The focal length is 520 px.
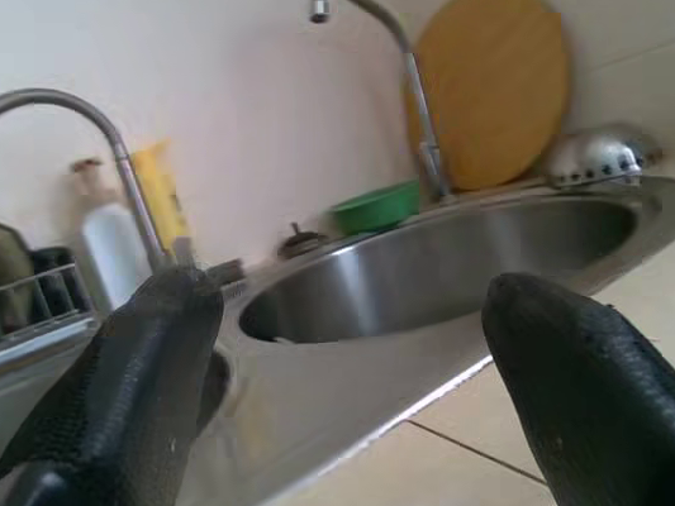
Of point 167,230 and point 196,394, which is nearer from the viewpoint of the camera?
point 196,394

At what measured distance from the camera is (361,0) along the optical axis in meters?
0.71

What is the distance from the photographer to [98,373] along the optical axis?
0.211ft

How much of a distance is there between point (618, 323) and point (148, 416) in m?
0.07

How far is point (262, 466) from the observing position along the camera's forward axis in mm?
216

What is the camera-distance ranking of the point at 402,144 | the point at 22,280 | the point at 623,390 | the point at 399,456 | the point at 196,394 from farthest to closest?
the point at 402,144 → the point at 22,280 → the point at 399,456 → the point at 196,394 → the point at 623,390

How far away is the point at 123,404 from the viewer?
61mm

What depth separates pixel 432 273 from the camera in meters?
0.68

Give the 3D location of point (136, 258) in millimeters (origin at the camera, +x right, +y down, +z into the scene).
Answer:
(-230, 7, 585)

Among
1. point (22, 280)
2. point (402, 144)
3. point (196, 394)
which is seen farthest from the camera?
point (402, 144)

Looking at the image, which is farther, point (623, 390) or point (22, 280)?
point (22, 280)

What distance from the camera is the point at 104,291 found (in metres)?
0.58

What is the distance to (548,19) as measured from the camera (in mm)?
667

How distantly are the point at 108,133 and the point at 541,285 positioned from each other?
51.9 centimetres

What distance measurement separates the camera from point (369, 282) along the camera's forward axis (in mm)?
686

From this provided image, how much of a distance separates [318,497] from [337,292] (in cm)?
49.3

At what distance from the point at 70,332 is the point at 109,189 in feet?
0.54

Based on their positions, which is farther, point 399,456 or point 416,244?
point 416,244

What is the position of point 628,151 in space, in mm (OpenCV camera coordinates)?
(317, -111, 568)

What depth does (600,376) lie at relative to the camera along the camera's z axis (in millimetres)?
70

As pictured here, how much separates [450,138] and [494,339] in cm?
74.0

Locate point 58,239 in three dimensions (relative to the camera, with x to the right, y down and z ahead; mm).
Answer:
(-329, -15, 602)

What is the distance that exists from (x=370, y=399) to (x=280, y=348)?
0.13m
